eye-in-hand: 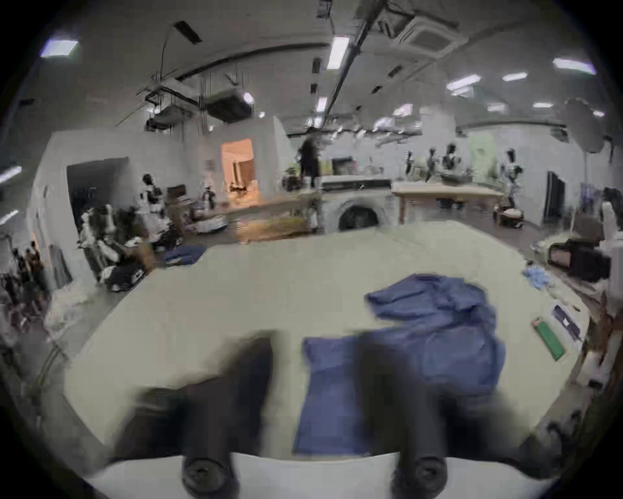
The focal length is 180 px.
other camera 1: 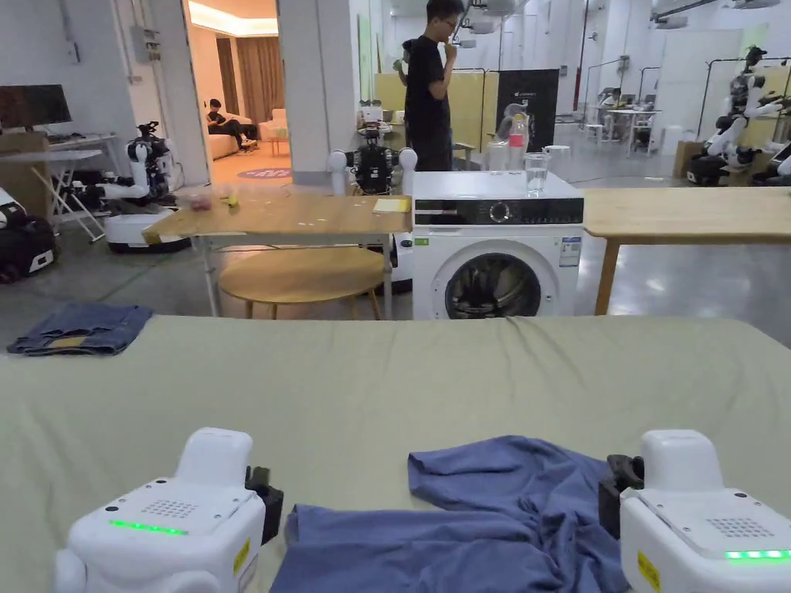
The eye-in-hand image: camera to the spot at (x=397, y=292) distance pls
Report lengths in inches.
18.8 inches

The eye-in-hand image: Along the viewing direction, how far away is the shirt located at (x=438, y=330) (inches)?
13.4 inches

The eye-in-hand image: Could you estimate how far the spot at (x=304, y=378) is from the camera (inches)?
11.9 inches

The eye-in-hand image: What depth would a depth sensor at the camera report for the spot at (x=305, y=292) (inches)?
22.3 inches

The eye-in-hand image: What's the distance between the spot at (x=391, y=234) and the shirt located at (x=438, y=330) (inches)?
26.5 inches

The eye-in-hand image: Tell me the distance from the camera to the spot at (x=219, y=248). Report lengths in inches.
39.6 inches

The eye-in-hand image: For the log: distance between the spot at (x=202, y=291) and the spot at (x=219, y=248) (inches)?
18.0 inches

